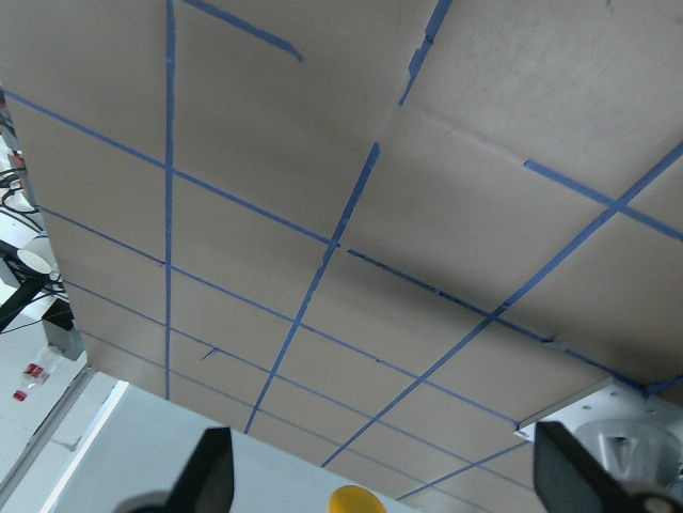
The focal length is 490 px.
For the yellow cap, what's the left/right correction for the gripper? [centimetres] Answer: 0.4 left
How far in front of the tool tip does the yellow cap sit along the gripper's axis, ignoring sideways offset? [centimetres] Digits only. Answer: 11.1
